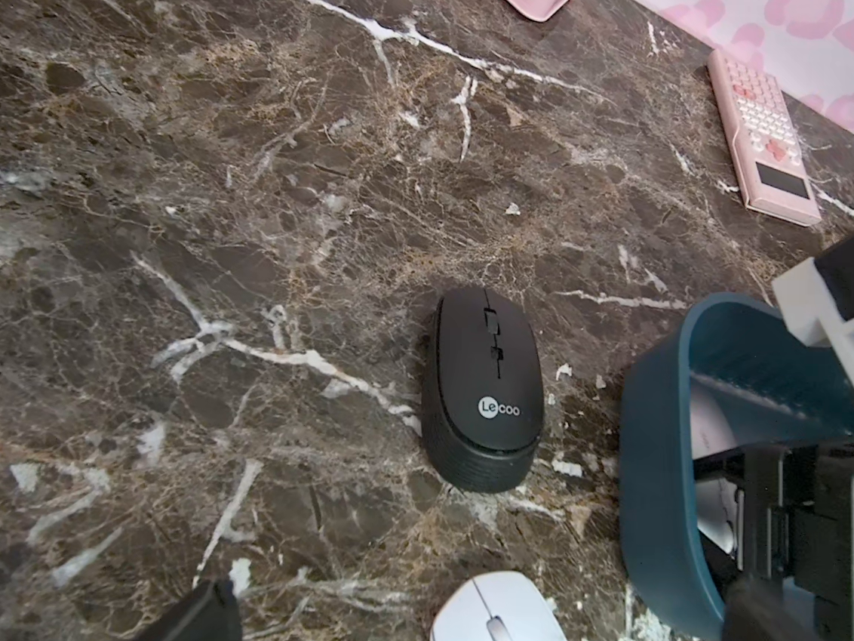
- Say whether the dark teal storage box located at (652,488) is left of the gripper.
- no
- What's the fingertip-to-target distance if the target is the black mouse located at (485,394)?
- 13.7 centimeters
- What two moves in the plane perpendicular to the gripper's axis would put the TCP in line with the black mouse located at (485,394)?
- 0.4 centimeters right, 4.4 centimeters down
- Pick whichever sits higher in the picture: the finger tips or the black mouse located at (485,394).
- the black mouse located at (485,394)
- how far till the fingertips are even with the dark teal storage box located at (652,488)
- 11.0 centimeters
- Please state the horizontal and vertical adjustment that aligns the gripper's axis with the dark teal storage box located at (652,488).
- 8.0 centimeters right, 7.9 centimeters down
